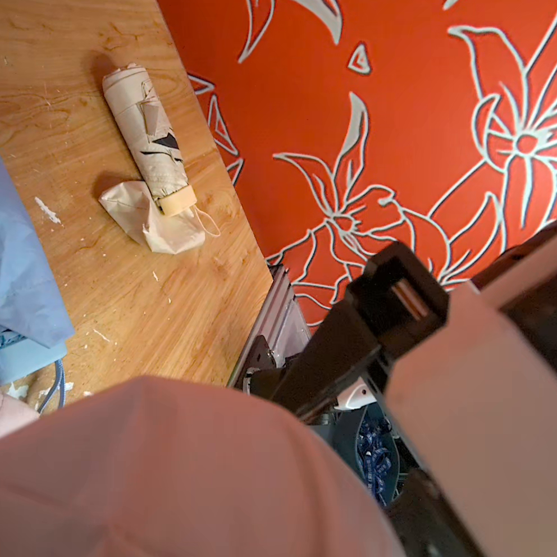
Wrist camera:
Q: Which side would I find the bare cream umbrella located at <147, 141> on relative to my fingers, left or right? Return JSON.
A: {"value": "left"}
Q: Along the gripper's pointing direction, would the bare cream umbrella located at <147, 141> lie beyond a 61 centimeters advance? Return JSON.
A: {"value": false}
